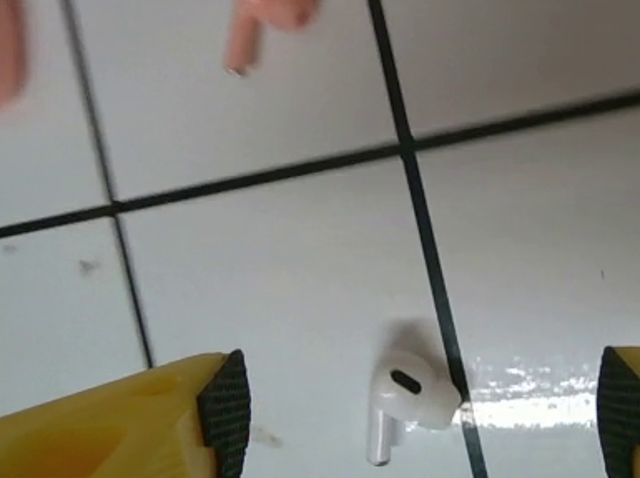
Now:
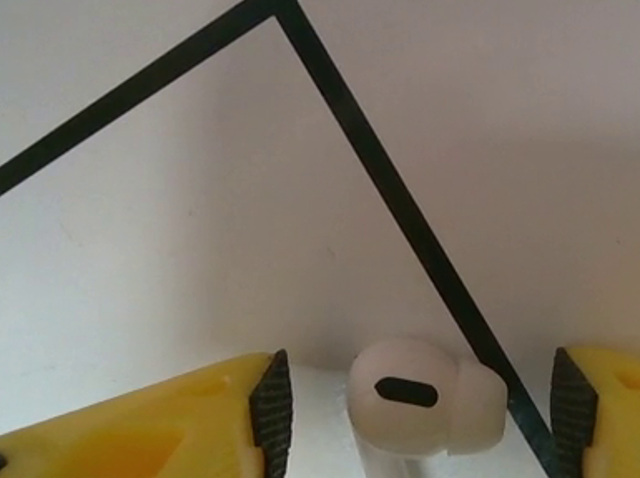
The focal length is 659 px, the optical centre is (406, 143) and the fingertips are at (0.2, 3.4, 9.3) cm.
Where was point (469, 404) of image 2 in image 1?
[437, 401]
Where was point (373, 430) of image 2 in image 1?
[380, 394]
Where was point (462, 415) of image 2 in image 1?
[431, 406]
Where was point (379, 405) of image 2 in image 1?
[389, 382]
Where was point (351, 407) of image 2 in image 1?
[373, 378]
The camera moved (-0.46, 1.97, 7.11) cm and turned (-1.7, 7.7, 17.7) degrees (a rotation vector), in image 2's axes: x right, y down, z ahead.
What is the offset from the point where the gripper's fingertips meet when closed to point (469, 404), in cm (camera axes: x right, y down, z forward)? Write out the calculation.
Same point in image 1: (437, 401)
Lens distortion: small
Without the rotation = (437, 401) rotated by (1.7, -7.7, -17.7) degrees = (423, 370)
Disparity in x = 423 - 469 = -46 px
Pixels from centre = 423 - 406 = 17 px
Depth = (focal length * move right - pixels from centre * move ahead) / disparity = (659 * (-0.46) - 17 * 7.11) / (-46) = (-303.14 - 120.87) / (-46) = -424.01 / (-46) = 9.2 cm
Right of the camera = (x - centre x) * depth / focal length = (469 - 406) * 9.2 / 659 = 0.9 cm
Down from the camera = (y - centre y) * depth / focal length = (404 - 143) * 9.2 / 659 = 3.6 cm
From the fingertips = (right, down, depth) - fingertips = (0.9, 3.6, 9.2) - (0.2, 3.4, 9.3) = (0.7, 0.2, -0.1) cm
Between the fingers? yes
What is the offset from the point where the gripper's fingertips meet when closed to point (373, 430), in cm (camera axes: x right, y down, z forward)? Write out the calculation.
Same point in image 1: (380, 394)
Lens distortion: small
Without the rotation = (380, 394) rotated by (1.7, -7.7, -17.7) degrees = (367, 383)
Disparity in y = 383 - 430 = -47 px
Pixels from centre = 383 - 143 = 240 px
Depth = (focal length * move down - pixels from centre * move ahead) / disparity = (659 * 1.97 - 240 * 7.11) / (-47) = (1298.23 - 1706.4) / (-47) = -408.17 / (-47) = 8.7 cm
Right of the camera = (x - centre x) * depth / focal length = (373 - 406) * 8.7 / 659 = -0.4 cm
Down from the camera = (y - centre y) * depth / focal length = (430 - 143) * 8.7 / 659 = 3.8 cm
From the fingertips = (right, down, depth) - fingertips = (-0.4, 3.8, 8.7) - (0.2, 3.4, 9.3) = (-0.6, 0.4, -0.6) cm
Between the fingers? yes
